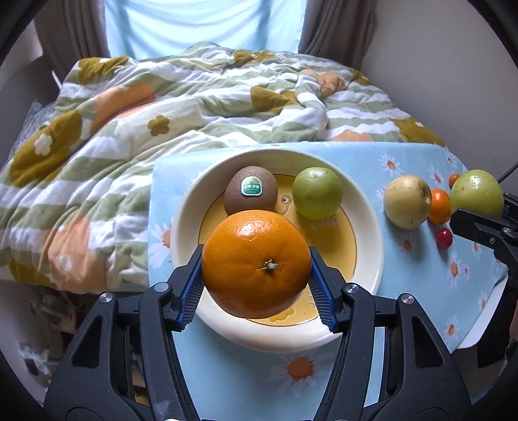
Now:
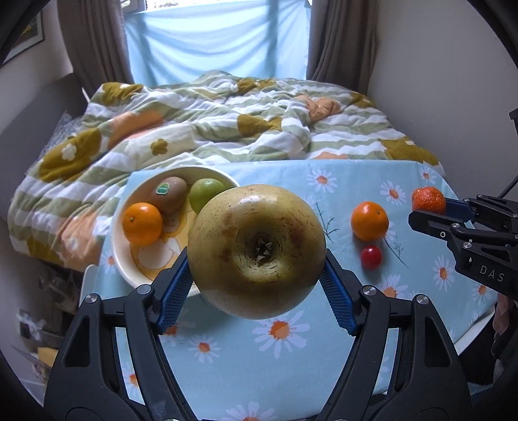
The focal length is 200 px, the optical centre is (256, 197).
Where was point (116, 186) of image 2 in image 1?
[108, 179]
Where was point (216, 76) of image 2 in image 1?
[207, 47]
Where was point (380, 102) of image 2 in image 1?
[376, 81]
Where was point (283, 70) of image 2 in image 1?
[273, 44]
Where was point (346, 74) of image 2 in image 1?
[339, 51]
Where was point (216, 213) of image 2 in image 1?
moved
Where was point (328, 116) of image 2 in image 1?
[335, 92]
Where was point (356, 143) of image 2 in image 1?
[369, 121]
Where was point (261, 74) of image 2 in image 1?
[251, 47]
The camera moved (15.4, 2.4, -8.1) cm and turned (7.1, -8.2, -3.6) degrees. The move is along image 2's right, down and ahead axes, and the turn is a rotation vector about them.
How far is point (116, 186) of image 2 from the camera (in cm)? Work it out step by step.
Same point in image 1: (108, 179)
Lens distortion: too large to triangulate
Estimated depth ≈ 56.6 cm
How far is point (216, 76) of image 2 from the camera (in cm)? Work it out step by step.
Same point in image 1: (207, 47)
Lens distortion: too large to triangulate
Estimated depth ≈ 101.4 cm
